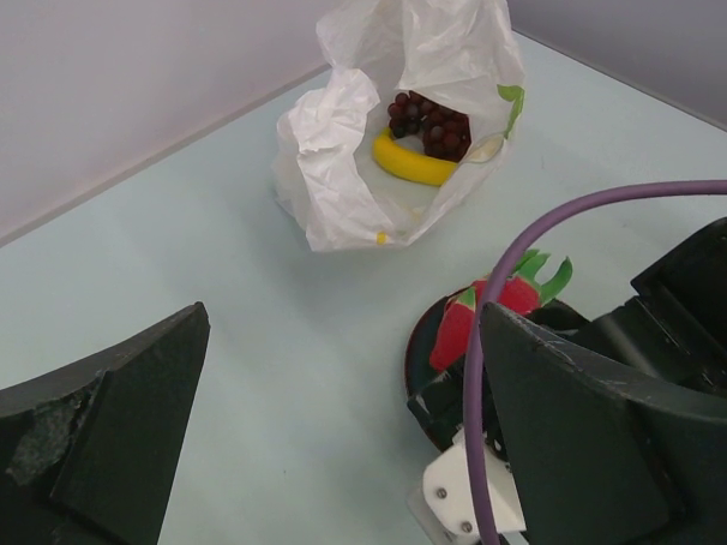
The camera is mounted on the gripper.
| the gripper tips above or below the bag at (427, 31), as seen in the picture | below |
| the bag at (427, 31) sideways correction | 0.09 m to the right |
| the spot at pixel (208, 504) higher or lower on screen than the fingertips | lower |
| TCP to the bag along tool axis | 0.40 m |
